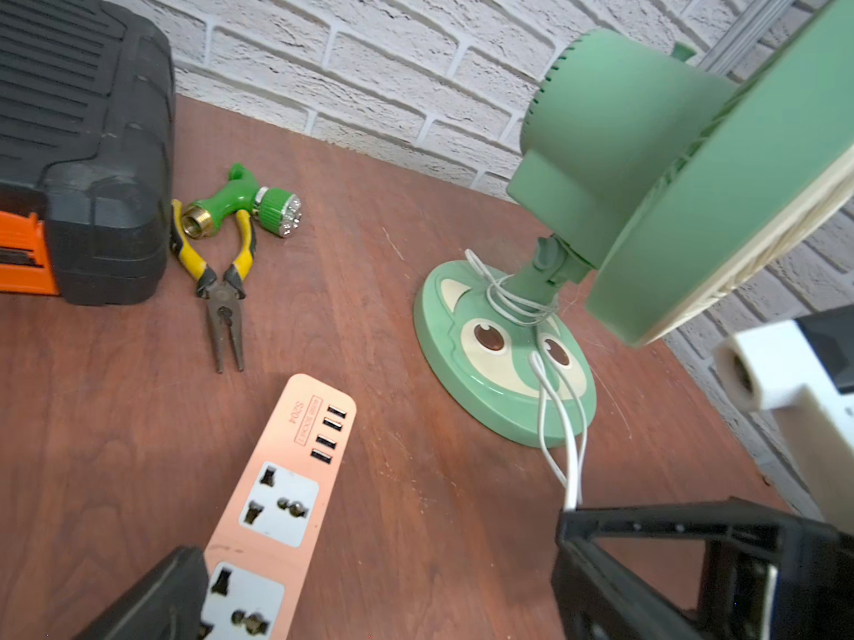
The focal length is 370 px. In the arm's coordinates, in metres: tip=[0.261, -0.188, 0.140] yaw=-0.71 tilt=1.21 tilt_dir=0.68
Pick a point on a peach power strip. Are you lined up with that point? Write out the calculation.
Peach power strip: at (259, 551)
Spot straight below the gripper: (284, 602)
Offset right in the picture ≈ -0.015 m
Offset up in the picture ≈ 0.017 m
Picture right, in the arm's axes = (cos(yaw), sin(yaw)) = (cos(-0.71), sin(-0.71)) = (0.758, -0.652)
Picture up, in the arm's axes = (-sin(yaw), cos(yaw)) = (0.652, 0.758)
Move = offset right × picture right + offset up × picture up = -0.015 × (0.758, -0.652) + 0.017 × (0.652, 0.758) = (0.000, 0.023) m
New position = tip + move = (0.261, -0.188) + (0.000, 0.023) = (0.261, -0.165) m
Length of the move = √(0.000² + 0.023²) = 0.023 m
Lined up (within 0.02 m)? 0.023 ≥ 0.02, so no
